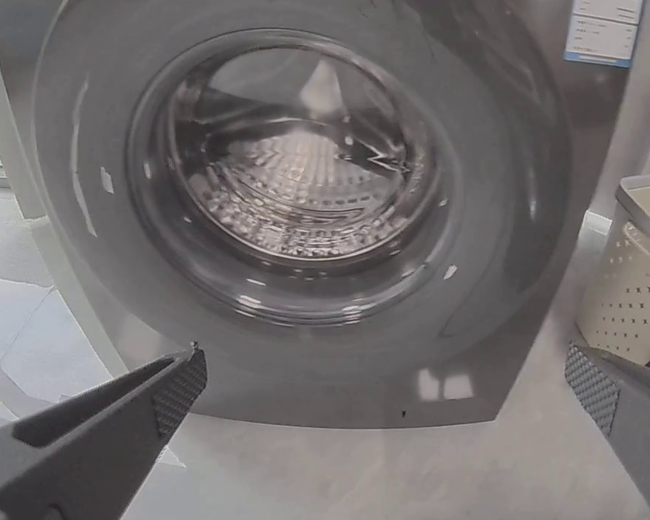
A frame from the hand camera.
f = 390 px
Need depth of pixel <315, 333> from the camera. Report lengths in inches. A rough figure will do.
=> 18 inches
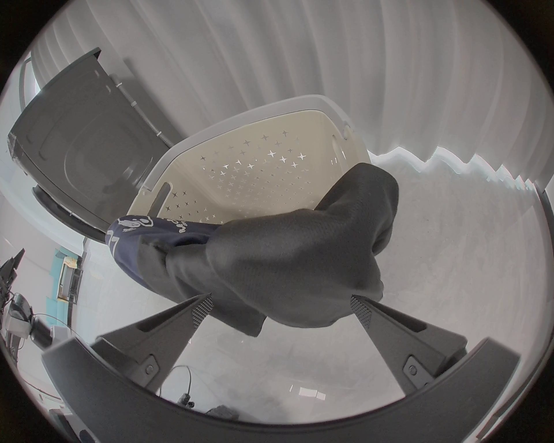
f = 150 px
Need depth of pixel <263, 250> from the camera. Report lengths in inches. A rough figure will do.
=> 3 inches
